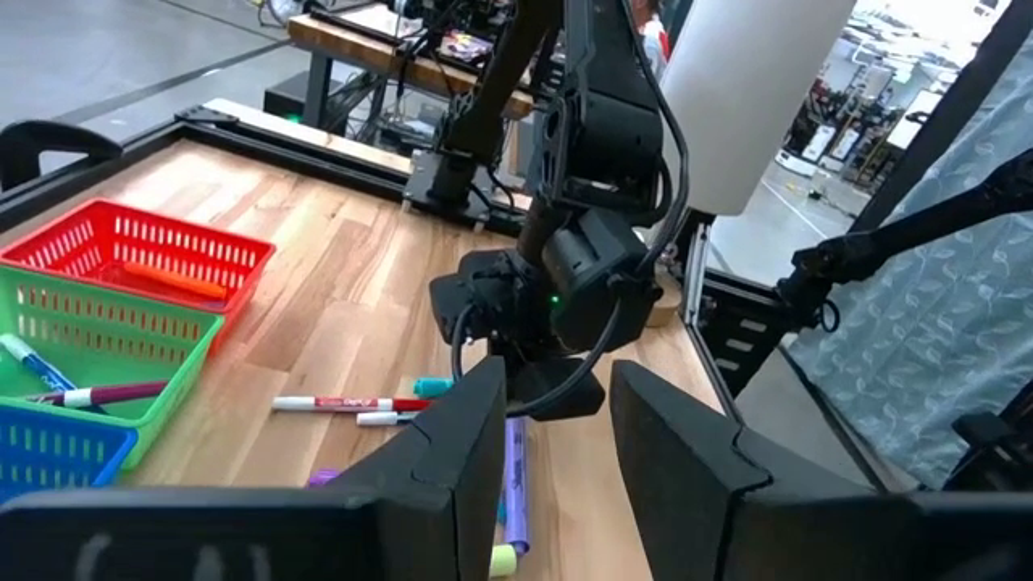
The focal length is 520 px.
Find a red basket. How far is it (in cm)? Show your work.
Pixel: (108, 234)
Opposite edges: (58, 219), (247, 300)
Size in the image = √((247 - 58)² + (300 - 219)²) = 206 px
Real size ≈ 16.3 cm
Distance = focal length · real size / size in the image = 520 · 16.3 / 206 = 41.1 cm
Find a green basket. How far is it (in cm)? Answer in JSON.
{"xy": [117, 338], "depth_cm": 37.9}
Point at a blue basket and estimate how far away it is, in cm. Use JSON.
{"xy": [62, 452], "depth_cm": 28.7}
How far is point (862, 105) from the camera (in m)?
4.455
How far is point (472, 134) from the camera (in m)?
0.693
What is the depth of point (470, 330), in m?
0.391
